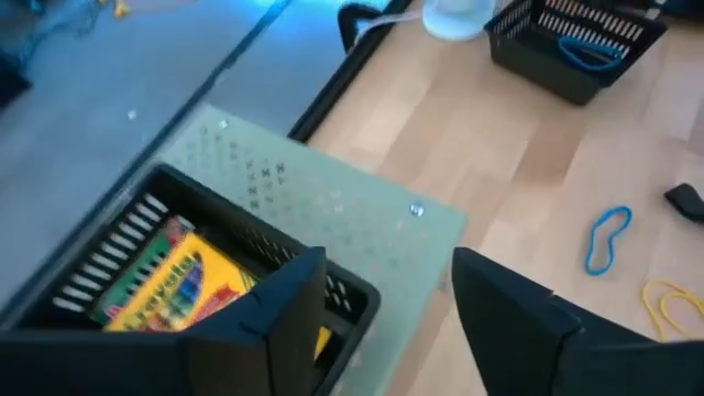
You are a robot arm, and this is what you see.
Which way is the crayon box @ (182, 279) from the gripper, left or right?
left
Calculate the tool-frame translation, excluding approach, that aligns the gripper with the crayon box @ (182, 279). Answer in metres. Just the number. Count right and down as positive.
(-0.111, 0.058)
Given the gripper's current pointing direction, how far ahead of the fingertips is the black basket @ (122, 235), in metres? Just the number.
0.088
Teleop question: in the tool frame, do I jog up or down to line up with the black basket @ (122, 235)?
down
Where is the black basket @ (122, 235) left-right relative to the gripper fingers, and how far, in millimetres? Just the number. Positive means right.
-145
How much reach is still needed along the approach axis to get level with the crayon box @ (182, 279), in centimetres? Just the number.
8.1
